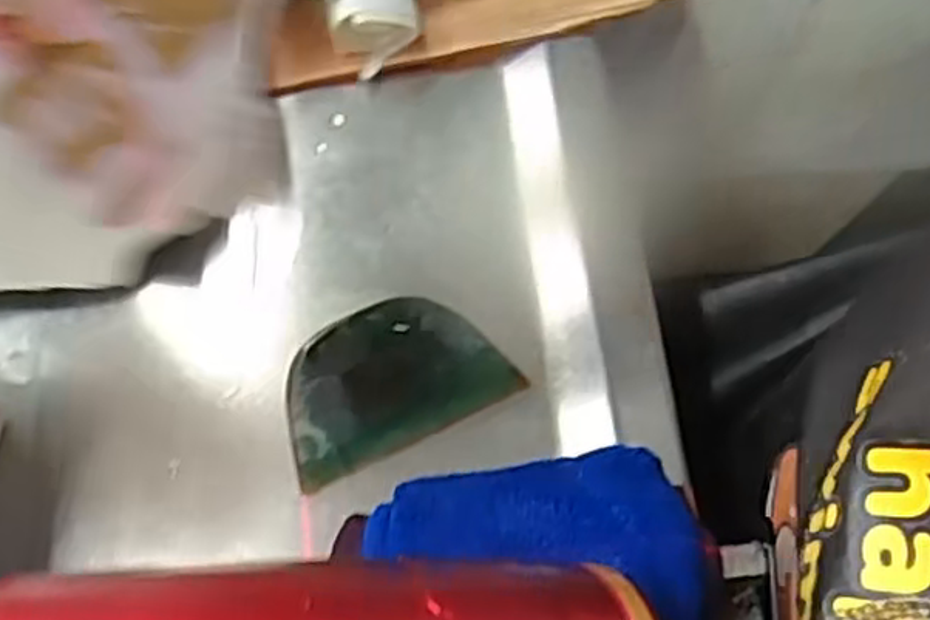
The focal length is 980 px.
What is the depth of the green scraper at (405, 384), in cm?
36.8
